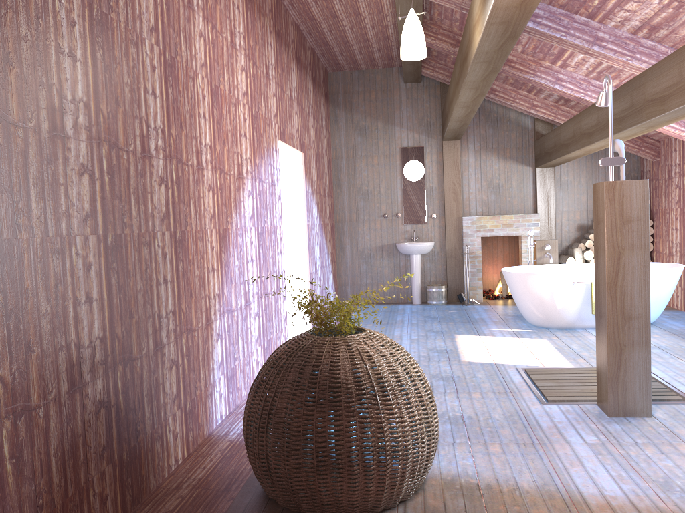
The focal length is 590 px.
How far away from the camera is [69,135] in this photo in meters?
2.36

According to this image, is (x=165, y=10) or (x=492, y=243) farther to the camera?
(x=492, y=243)

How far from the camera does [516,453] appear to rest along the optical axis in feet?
10.6

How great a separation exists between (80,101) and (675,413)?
3814 mm

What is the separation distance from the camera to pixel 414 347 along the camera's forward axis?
19.8 feet

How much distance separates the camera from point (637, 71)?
208 inches

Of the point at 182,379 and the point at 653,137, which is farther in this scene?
the point at 653,137

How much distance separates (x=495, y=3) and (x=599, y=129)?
3.05 m

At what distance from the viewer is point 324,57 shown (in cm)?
835

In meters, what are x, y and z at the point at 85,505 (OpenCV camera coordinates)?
(-1.03, 1.00, 2.38)

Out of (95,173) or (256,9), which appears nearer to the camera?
(95,173)

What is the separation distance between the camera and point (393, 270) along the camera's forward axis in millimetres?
9291

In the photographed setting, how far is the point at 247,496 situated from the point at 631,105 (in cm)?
429

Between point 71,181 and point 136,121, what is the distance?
2.22 feet

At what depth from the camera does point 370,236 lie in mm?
9296

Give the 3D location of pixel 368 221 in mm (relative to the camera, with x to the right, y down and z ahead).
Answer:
(403, -550, 9287)

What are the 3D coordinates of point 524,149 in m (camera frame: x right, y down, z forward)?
(2.74, -1.62, 8.94)

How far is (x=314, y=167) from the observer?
7740 millimetres

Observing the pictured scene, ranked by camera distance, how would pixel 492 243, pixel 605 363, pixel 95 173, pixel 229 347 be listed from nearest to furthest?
1. pixel 95 173
2. pixel 605 363
3. pixel 229 347
4. pixel 492 243

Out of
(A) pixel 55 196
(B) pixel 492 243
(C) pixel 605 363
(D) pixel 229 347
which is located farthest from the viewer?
(B) pixel 492 243

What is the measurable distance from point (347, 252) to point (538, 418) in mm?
5819

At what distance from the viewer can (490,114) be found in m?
8.97

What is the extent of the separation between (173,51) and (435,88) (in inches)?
246
